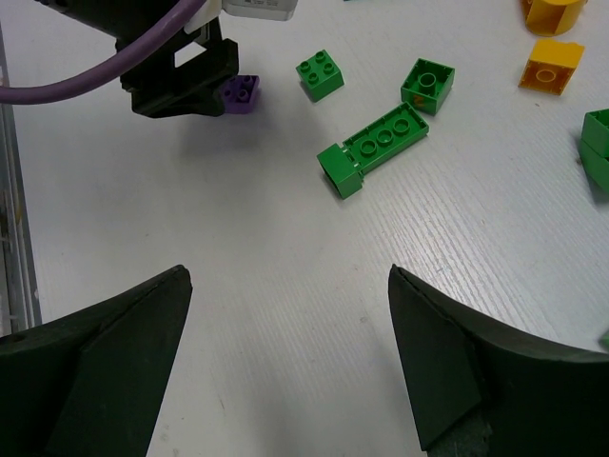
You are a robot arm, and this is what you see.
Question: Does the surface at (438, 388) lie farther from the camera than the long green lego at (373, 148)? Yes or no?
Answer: No.

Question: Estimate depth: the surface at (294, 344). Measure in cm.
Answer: Around 29.0 cm.

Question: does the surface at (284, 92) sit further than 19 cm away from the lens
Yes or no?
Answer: Yes.

